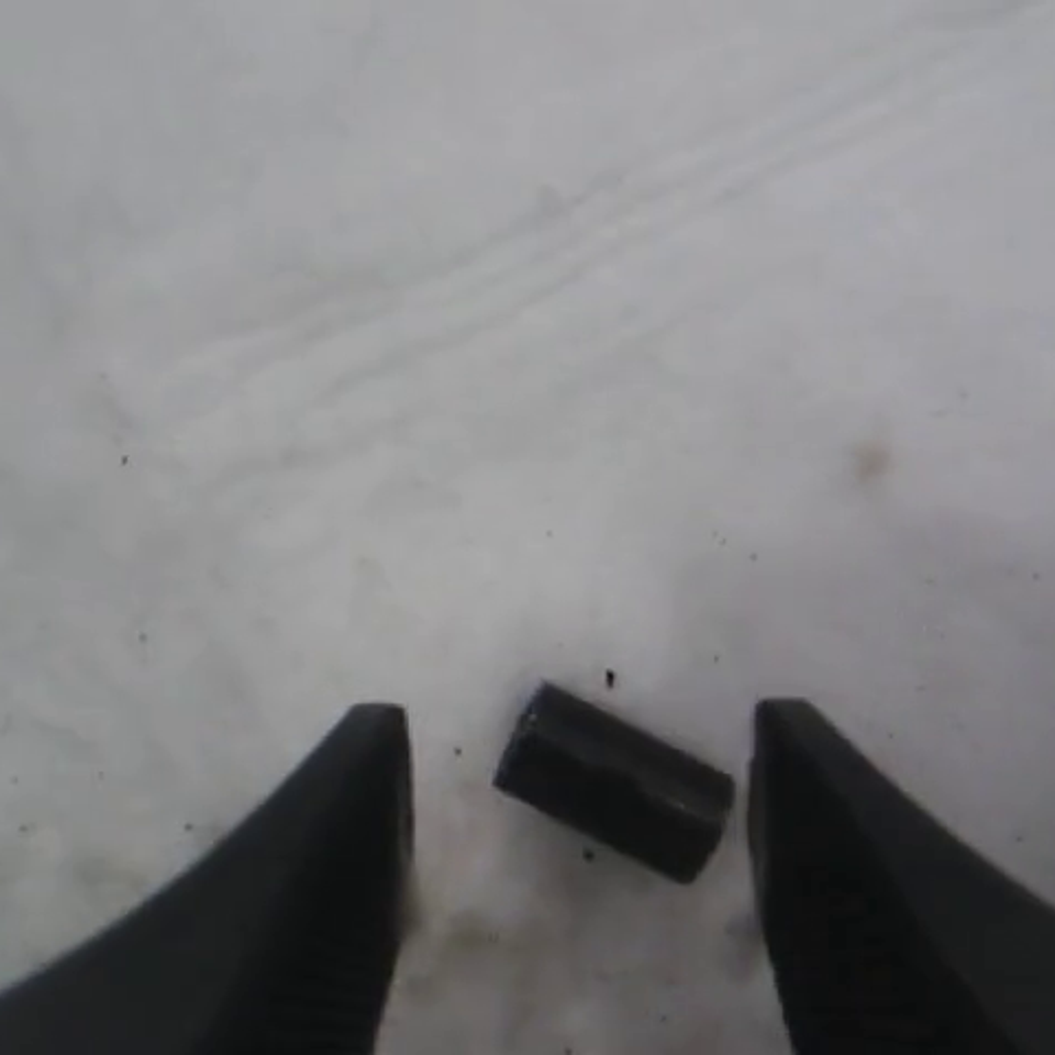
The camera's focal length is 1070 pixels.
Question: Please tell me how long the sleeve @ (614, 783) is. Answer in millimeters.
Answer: I'd put the sleeve @ (614, 783) at 36mm.

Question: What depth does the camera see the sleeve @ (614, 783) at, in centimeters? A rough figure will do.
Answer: Close to 16cm.

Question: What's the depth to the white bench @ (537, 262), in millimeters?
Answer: It's roughly 176mm from the lens.

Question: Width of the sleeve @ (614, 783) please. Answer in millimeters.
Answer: Probably around 18mm.

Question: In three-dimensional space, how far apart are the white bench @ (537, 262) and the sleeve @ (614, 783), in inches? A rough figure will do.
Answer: Roughly 3in.

